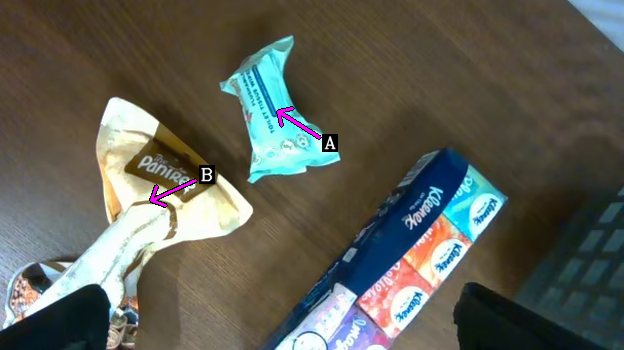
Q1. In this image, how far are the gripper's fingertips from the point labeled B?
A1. around 20.2 centimeters

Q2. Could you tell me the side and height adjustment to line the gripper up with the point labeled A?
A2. 1.4 centimeters left, 0.4 centimeters up

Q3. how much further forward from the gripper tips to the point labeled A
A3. around 21.0 centimeters

